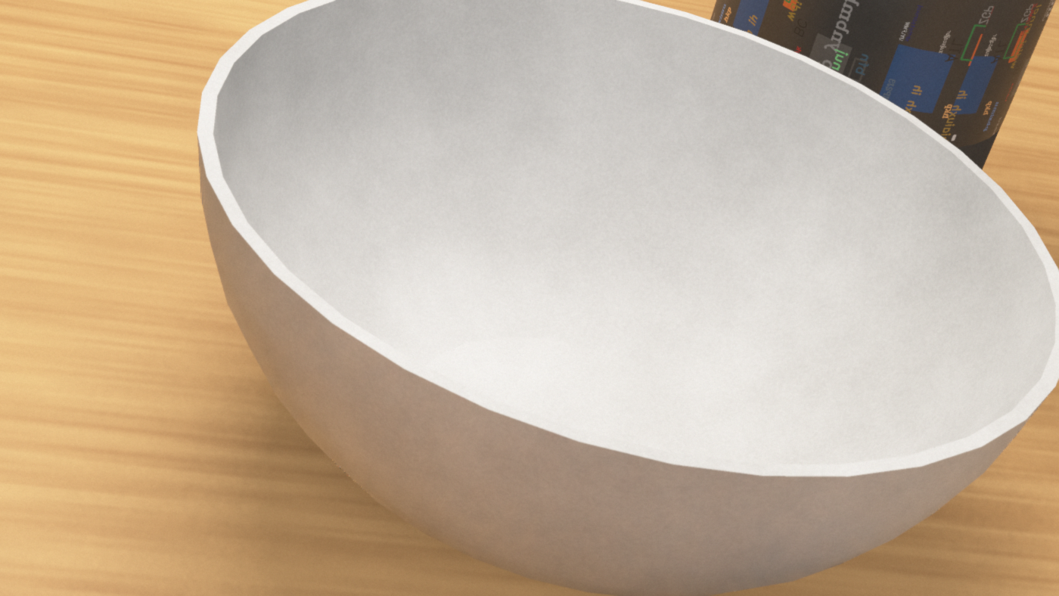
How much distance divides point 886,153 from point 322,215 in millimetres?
134

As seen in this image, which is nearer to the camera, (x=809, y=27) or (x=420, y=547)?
(x=420, y=547)

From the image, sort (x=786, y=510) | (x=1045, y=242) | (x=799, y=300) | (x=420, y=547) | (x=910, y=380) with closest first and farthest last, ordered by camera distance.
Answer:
1. (x=786, y=510)
2. (x=420, y=547)
3. (x=910, y=380)
4. (x=799, y=300)
5. (x=1045, y=242)

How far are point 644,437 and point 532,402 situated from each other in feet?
0.088

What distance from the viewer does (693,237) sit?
45.1 centimetres

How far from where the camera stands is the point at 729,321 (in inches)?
17.41

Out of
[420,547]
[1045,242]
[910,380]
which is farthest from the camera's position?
[1045,242]

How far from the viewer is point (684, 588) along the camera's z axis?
333 millimetres

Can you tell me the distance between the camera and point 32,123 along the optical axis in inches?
18.50

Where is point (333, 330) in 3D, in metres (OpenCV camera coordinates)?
(-0.033, 0.006, 0.307)

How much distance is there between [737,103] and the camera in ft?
1.470

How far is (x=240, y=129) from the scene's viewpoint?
383 millimetres

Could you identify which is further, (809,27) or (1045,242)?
(1045,242)

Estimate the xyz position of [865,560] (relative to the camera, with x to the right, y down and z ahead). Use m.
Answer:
(0.074, 0.058, 0.402)

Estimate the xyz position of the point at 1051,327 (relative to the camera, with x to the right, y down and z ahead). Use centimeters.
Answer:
(10.5, 0.6, 36.4)

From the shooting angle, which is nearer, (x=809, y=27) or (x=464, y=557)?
(x=464, y=557)

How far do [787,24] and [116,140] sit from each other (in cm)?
17.9

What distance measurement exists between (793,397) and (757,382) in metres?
0.011

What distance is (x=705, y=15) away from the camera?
2.059 ft

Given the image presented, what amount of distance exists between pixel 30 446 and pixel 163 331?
0.167 feet

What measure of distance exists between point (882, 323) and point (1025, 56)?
111 millimetres

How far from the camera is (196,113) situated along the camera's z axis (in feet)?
1.619

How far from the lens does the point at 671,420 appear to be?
422 mm
